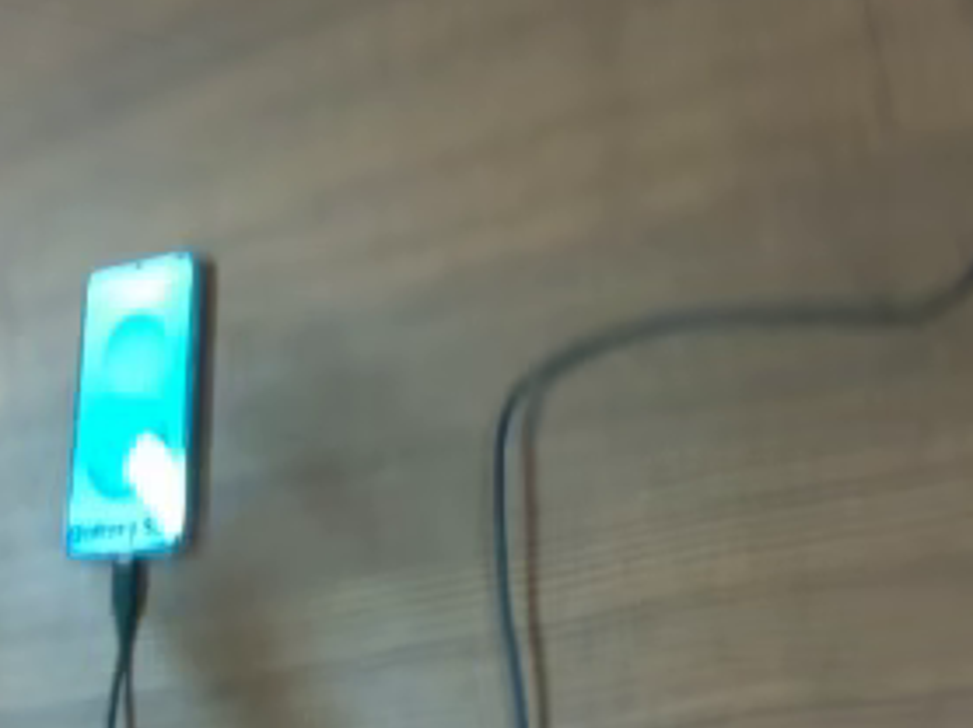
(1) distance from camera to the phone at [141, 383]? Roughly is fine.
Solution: 54 centimeters.
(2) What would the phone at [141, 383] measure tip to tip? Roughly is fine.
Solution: 15 centimeters.
